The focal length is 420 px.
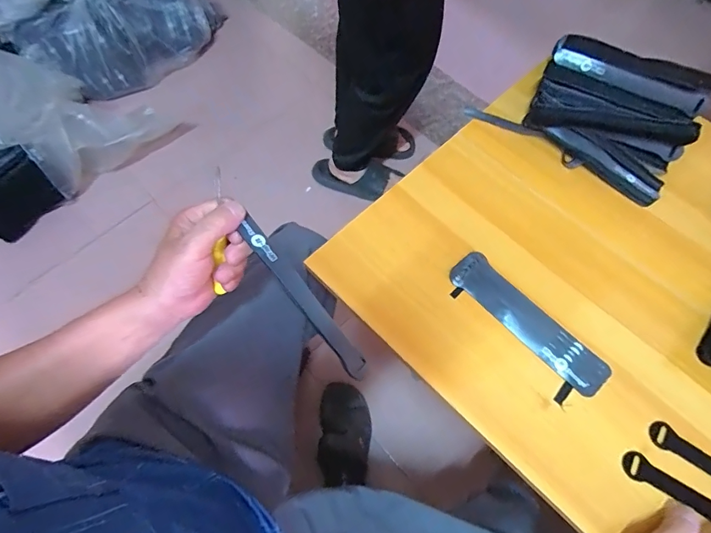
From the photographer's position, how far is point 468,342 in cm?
48.6

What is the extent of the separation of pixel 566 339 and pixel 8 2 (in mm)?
1455

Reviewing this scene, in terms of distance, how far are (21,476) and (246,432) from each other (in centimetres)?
27.2

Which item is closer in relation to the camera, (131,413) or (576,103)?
(131,413)

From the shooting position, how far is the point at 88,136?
1024 mm

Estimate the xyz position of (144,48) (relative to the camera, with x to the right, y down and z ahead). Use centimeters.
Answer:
(-60.4, -62.4, 120.0)

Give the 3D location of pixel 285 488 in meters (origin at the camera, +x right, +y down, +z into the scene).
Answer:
(-0.085, 0.268, 0.507)

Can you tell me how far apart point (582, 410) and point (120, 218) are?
112.1 centimetres

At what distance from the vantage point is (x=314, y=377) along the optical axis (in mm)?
907

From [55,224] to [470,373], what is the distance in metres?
1.12

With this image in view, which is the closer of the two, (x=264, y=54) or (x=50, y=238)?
(x=50, y=238)

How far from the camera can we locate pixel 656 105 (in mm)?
549

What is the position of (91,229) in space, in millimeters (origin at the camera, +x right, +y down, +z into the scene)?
(-694, -96, 1105)

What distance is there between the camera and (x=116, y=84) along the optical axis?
120.5 cm

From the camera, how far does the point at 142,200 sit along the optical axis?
1.12m

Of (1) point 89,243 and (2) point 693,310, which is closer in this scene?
(2) point 693,310

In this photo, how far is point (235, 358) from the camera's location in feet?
1.72

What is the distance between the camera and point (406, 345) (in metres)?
0.49

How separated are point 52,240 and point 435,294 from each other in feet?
3.52

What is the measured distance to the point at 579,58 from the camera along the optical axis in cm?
56.3

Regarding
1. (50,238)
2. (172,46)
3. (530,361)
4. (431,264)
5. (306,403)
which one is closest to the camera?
(530,361)

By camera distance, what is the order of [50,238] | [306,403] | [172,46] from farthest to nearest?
1. [172,46]
2. [50,238]
3. [306,403]

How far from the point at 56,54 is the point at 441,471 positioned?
1.39 metres
